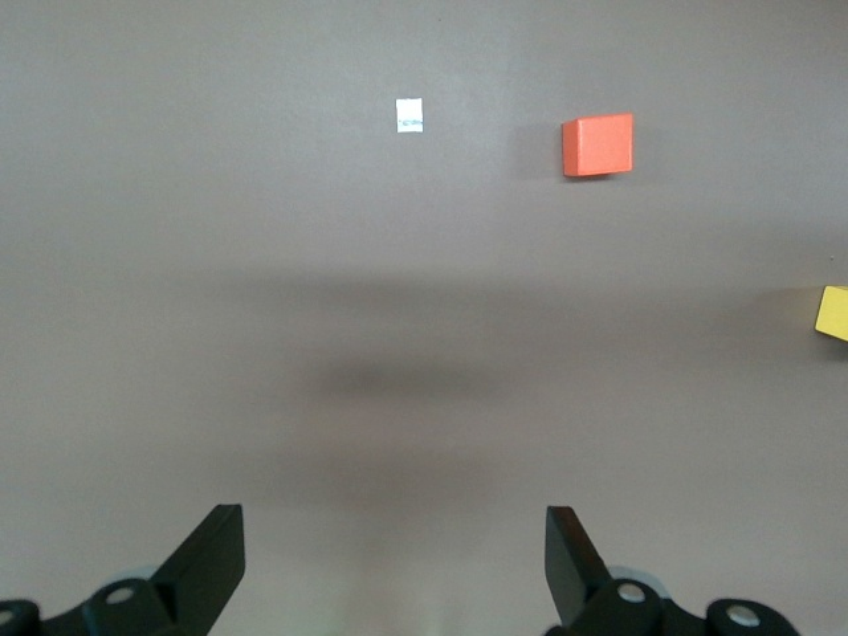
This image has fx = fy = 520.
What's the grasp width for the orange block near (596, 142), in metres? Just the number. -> 0.060
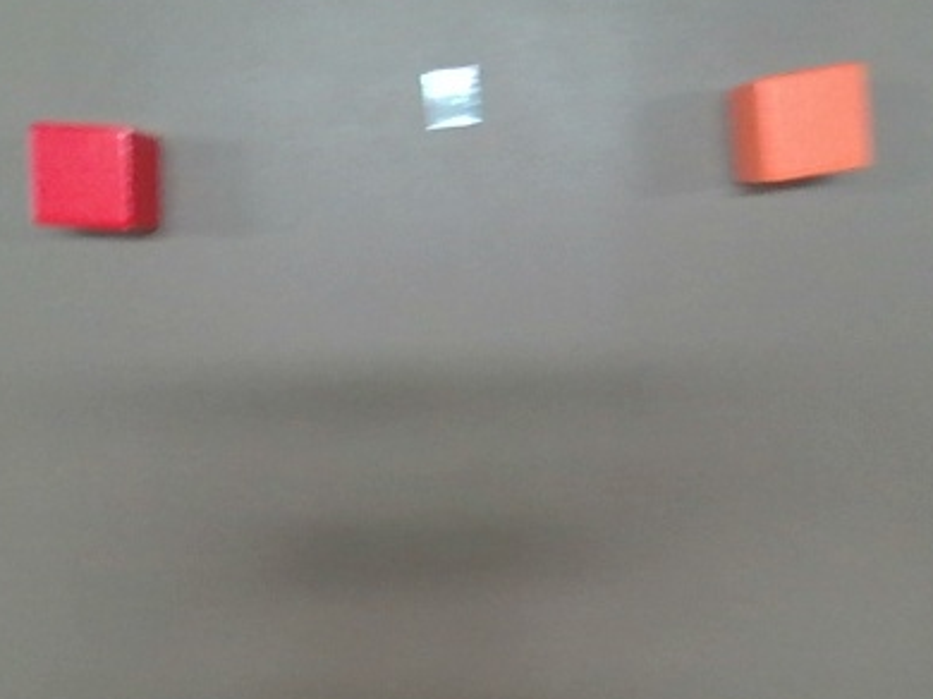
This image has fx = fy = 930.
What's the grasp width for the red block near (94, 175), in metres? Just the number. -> 0.063
